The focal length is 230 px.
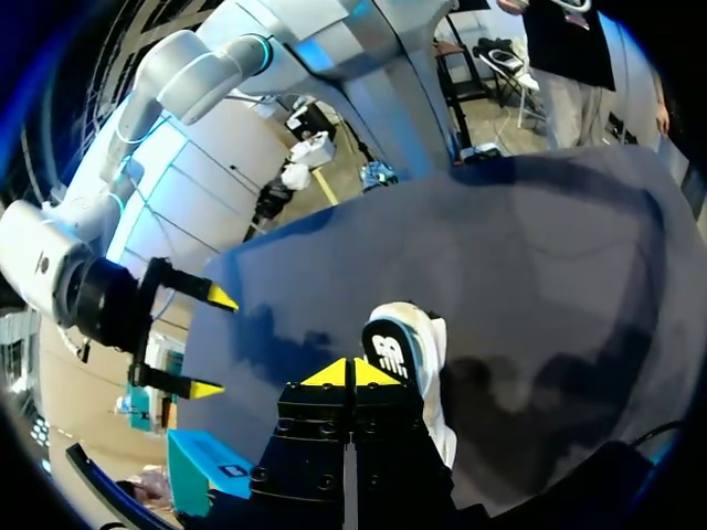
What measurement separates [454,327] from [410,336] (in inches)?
4.46

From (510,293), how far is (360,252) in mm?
286

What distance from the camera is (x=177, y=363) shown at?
1415 mm

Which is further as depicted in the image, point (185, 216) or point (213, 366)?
point (185, 216)

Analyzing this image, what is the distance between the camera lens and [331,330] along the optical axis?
0.416 meters

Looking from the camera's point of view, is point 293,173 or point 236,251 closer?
point 236,251

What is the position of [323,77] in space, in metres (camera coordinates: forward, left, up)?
(0.458, 0.075, 0.508)

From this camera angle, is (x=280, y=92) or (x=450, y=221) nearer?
(x=450, y=221)

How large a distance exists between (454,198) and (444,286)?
0.585ft

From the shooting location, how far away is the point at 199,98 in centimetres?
22.8

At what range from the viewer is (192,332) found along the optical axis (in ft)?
2.392

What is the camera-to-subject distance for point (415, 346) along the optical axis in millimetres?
234

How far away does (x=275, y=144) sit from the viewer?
2506mm

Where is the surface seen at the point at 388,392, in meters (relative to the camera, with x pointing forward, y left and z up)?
(0.080, -0.014, -0.047)

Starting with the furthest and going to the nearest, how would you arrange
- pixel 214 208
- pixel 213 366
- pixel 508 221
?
pixel 214 208
pixel 213 366
pixel 508 221

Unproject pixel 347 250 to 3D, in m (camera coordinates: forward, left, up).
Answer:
(0.481, 0.009, 0.042)

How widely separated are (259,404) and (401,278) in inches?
15.91

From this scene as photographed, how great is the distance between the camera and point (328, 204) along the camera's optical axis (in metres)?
1.923

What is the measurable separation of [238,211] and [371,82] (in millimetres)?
2120

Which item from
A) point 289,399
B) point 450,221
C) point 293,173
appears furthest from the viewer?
point 293,173

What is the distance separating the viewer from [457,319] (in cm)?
30.8

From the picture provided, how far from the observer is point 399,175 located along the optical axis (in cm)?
85.7

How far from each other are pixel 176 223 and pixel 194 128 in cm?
100.9
